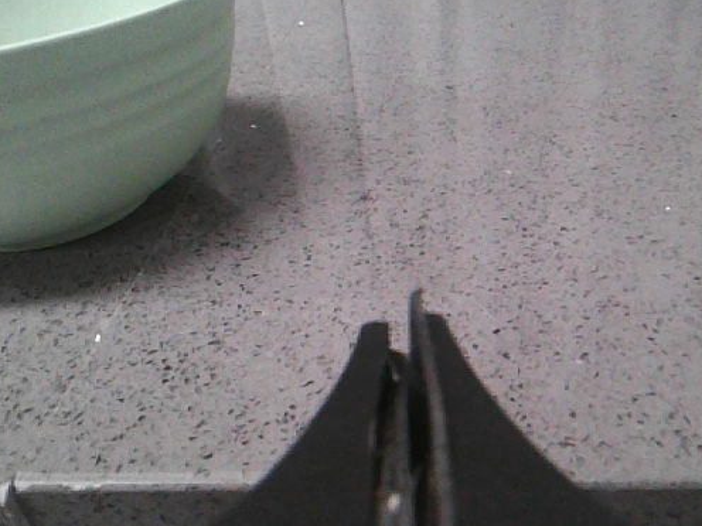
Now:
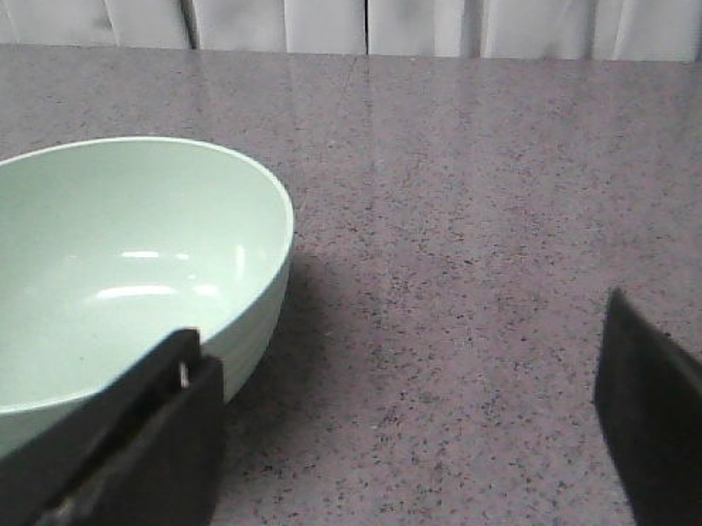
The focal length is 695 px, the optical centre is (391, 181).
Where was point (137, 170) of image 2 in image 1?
out of view
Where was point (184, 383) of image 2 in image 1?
on the gripper
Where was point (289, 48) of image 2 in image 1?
out of view
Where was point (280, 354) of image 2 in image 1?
[238, 165]
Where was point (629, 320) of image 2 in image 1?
on the gripper
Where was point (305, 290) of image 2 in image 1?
[267, 120]
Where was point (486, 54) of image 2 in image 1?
out of view
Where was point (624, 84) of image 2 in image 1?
out of view
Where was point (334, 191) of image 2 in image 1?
[302, 54]
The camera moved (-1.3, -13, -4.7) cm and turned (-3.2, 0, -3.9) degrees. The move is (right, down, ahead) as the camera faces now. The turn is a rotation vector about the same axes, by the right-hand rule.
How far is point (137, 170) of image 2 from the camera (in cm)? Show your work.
Same point in image 1: out of view, so can't triangulate
Estimated depth ≈ 40.9 cm
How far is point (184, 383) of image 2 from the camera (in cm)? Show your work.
Same point in image 1: it moves with the camera, so can't triangulate
Estimated depth ≈ 9.9 cm
